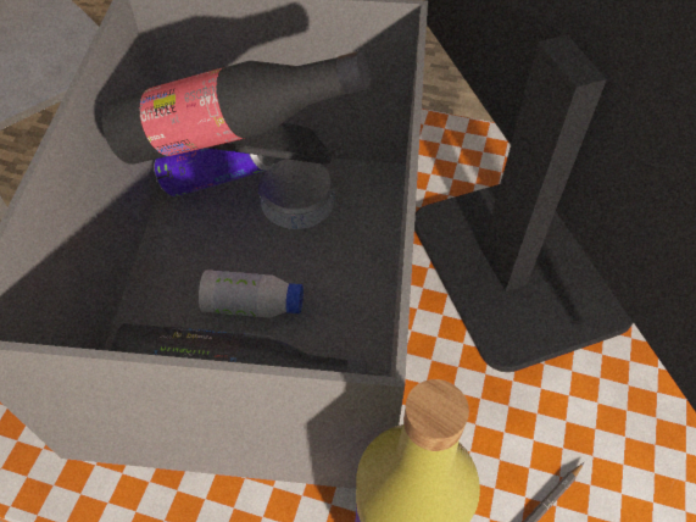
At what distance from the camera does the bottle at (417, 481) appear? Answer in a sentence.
In camera coordinates, the bottle at (417, 481) has a depth of 0.361 m.
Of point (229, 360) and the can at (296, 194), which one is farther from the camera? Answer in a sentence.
Ranking the can at (296, 194) and point (229, 360) by depth, the farther comes out as the can at (296, 194).
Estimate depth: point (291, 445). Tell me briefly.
The range from the camera to point (291, 445) is 0.519 m.
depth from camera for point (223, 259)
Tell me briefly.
Along the camera's viewing axis, point (223, 259) is 0.735 m out.
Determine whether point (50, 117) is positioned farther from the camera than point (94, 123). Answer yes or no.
yes
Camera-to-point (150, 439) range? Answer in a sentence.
Relative to the camera, point (150, 439) sits at a depth of 0.542 m.
